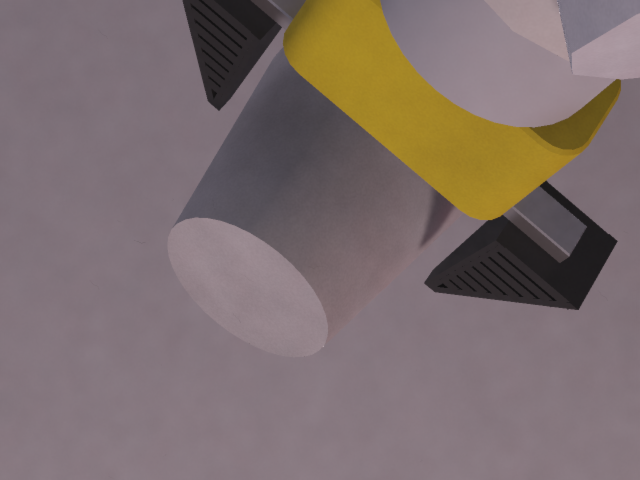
Answer this for the image: the cup at [300, 220] closer to the camera than the spot at [457, 245]? (Y/N)
Answer:
Y.
What is the true 3D distance from the cup at [300, 220] to the spot at [5, 119], in mm?
Answer:
918
Would you say the spot at [284, 331] sits under 220mm away from the camera? (Y/N)
Answer:
N.
How far from the camera would you say the spot at [450, 237] is, in mm?
Answer:
1220
Which object has the greater depth, the spot at [454, 65] or the spot at [475, 286]?
Answer:
spot at [475, 286]
What is the true 3D distance from the spot at [475, 286] to the spot at [457, 245], in mm?
Answer:
841
Distance, the spot at [454, 65] to the spot at [284, 331], in mm?
Answer:
142
